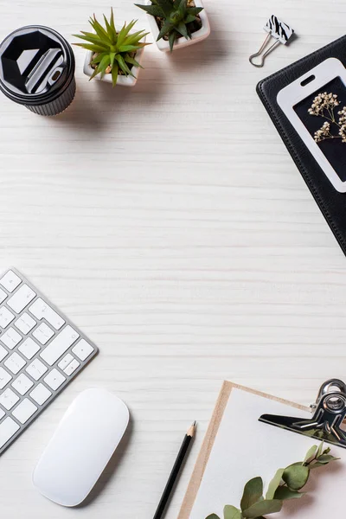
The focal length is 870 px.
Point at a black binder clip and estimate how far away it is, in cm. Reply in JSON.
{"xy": [275, 34], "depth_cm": 80.3}
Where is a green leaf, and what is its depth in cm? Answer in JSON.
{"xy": [263, 508], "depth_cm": 74.5}
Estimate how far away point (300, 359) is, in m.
0.80
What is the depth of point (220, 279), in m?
0.80
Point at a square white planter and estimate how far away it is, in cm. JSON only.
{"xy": [120, 77], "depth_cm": 78.7}
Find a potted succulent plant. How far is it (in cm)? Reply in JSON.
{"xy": [112, 51], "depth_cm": 77.0}
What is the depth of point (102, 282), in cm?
79.8
